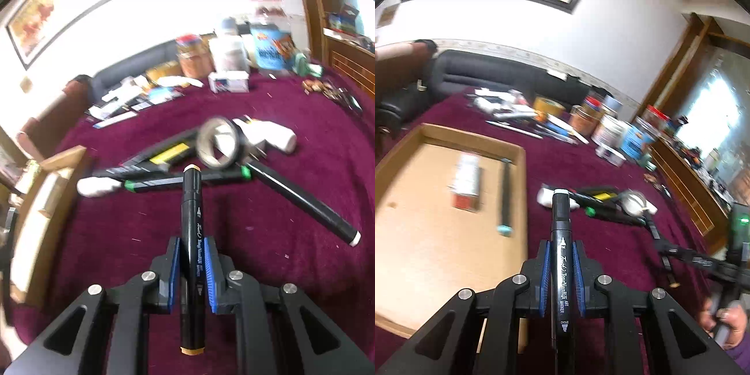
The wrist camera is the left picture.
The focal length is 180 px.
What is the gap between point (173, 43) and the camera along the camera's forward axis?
3.562ft

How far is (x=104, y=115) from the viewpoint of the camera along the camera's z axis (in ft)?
1.419

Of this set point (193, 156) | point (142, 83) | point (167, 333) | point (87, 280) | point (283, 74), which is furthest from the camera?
point (142, 83)

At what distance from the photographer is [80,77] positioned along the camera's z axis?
132.4cm

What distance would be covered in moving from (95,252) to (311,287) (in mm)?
227

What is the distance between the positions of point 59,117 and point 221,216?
1.624m

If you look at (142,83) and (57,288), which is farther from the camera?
(142,83)

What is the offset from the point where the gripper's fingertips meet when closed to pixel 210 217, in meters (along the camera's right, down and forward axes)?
(0.018, -0.012, 0.043)

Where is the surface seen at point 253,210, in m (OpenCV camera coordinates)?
(0.063, 0.022, 0.160)

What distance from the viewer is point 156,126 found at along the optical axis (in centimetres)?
31.2

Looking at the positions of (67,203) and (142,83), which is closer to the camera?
(67,203)

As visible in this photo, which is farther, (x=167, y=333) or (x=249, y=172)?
(x=249, y=172)

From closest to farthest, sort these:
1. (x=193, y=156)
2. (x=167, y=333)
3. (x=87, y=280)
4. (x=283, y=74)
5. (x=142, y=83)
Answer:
(x=167, y=333)
(x=87, y=280)
(x=193, y=156)
(x=283, y=74)
(x=142, y=83)

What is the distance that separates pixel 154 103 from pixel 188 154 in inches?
9.52

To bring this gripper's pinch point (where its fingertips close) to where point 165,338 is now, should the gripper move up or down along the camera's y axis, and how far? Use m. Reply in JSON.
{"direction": "down", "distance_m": 0.085}

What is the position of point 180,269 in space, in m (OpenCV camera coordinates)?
(-0.004, 0.049, 0.098)

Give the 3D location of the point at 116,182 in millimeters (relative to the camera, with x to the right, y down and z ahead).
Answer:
(-98, -7, 232)

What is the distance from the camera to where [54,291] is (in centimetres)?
16.1

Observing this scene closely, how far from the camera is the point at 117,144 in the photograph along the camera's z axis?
0.322 meters

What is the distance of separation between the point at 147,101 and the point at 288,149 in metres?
0.356

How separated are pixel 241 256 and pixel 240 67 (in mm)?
416

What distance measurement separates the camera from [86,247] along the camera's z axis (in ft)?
0.630

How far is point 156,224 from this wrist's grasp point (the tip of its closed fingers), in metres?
0.067

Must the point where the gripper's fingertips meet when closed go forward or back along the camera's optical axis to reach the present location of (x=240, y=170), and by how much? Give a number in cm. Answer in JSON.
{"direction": "forward", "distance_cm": 5.0}

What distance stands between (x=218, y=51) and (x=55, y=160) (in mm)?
460

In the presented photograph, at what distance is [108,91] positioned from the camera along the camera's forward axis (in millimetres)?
1351

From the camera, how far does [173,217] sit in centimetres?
18.3
